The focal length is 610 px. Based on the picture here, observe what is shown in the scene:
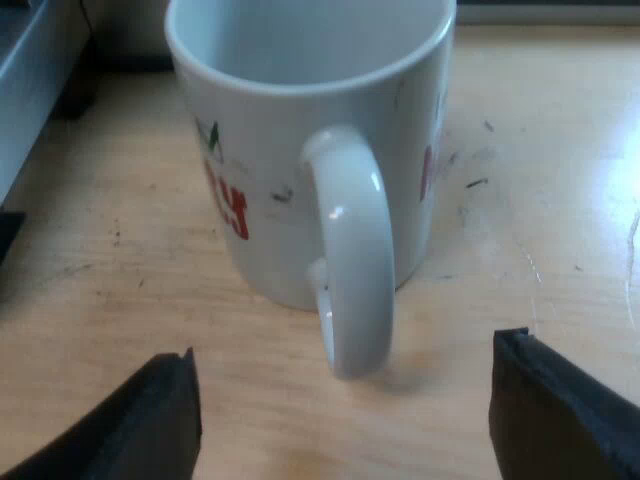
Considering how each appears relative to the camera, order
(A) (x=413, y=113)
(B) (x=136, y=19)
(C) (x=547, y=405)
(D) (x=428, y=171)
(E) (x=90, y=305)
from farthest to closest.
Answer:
(B) (x=136, y=19), (E) (x=90, y=305), (D) (x=428, y=171), (A) (x=413, y=113), (C) (x=547, y=405)

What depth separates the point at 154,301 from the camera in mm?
229

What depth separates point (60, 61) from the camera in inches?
11.01

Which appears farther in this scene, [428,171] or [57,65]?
[57,65]

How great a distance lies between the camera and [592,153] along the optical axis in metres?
0.269

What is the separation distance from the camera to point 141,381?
0.319 feet

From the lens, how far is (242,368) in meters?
0.209

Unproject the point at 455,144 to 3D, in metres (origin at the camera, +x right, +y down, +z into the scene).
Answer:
(0.057, -0.048, 0.276)

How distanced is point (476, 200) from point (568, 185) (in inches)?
1.55

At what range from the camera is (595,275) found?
0.228 m

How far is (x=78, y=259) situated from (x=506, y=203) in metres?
0.174

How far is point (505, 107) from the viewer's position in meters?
0.290

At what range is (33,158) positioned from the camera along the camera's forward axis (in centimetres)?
28.2

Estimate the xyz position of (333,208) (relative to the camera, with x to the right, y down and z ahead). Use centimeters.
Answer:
(0.1, -1.0, 14.1)

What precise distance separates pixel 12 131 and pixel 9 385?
0.100m

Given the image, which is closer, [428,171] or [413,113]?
[413,113]

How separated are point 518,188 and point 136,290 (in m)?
0.160
